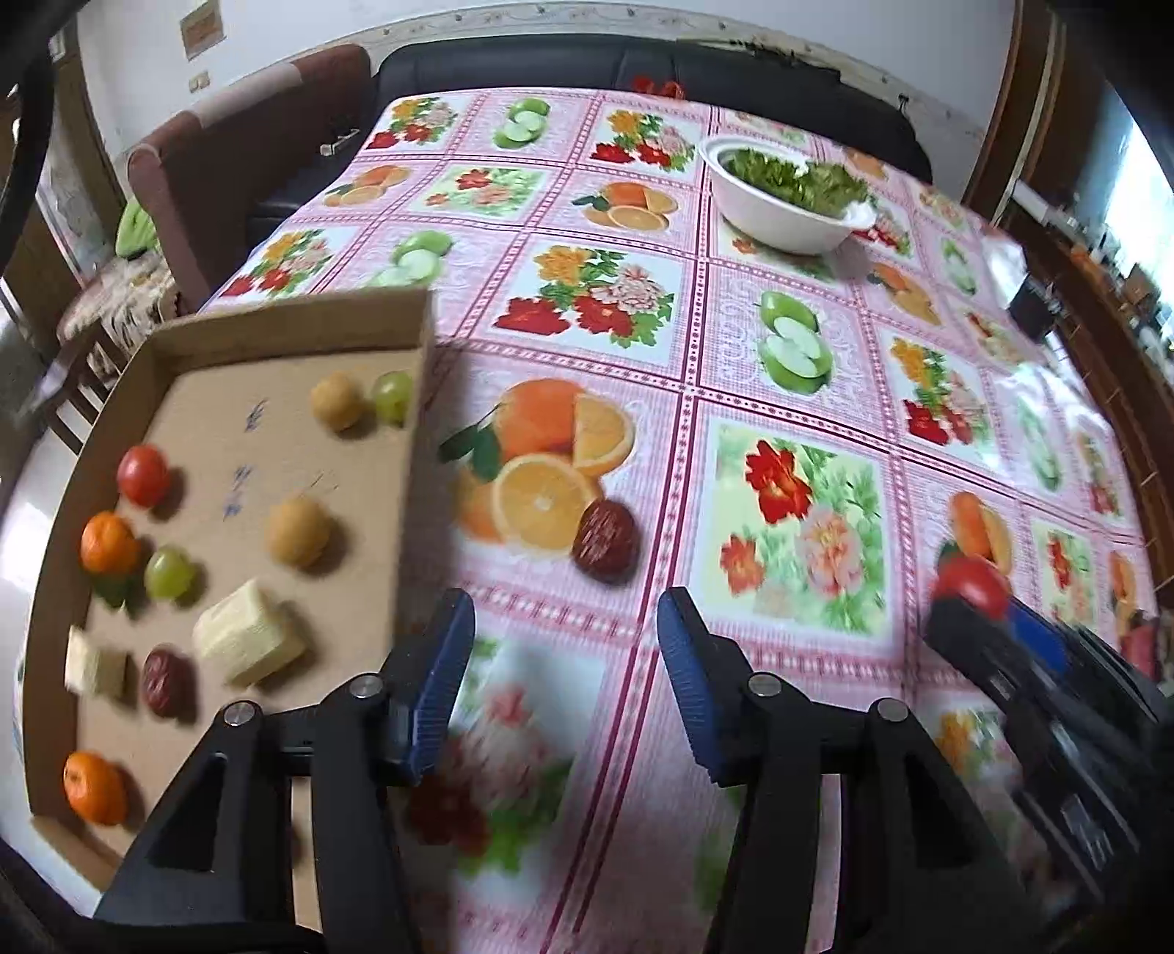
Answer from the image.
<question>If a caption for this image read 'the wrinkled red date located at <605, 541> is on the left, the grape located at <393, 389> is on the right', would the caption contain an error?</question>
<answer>yes</answer>
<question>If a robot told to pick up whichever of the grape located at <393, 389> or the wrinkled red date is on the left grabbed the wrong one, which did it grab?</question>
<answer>the wrinkled red date</answer>
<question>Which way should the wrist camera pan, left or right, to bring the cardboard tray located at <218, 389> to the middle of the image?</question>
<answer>left</answer>
